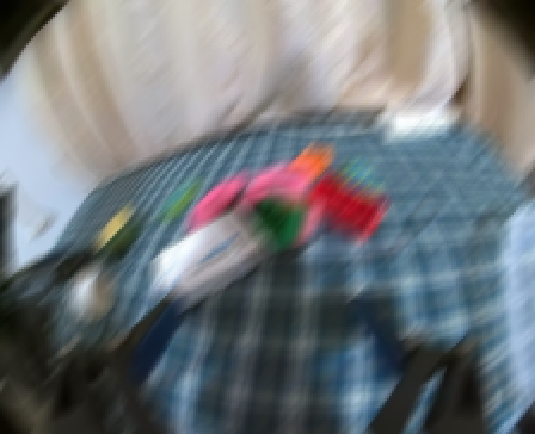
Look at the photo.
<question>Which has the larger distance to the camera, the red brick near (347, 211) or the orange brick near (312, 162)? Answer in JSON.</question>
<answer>{"value": "orange brick"}</answer>
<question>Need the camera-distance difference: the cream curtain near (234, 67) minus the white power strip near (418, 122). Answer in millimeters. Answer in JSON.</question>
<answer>{"value_mm": 55}</answer>
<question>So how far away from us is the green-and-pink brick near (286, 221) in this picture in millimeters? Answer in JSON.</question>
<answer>{"value_mm": 149}</answer>
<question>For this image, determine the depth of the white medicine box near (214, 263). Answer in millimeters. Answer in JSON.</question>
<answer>{"value_mm": 158}</answer>
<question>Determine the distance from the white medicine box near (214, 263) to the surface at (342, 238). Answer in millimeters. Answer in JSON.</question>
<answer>{"value_mm": 108}</answer>
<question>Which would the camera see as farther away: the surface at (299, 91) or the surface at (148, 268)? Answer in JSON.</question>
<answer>{"value": "surface at (299, 91)"}</answer>
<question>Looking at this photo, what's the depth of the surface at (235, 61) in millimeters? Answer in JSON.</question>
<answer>{"value_mm": 283}</answer>
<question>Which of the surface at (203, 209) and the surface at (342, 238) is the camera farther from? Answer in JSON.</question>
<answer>{"value": "surface at (203, 209)"}</answer>
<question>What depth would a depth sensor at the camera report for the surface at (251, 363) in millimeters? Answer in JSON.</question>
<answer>{"value_mm": 120}</answer>
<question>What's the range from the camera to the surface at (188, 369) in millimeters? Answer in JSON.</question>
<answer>{"value_mm": 123}</answer>
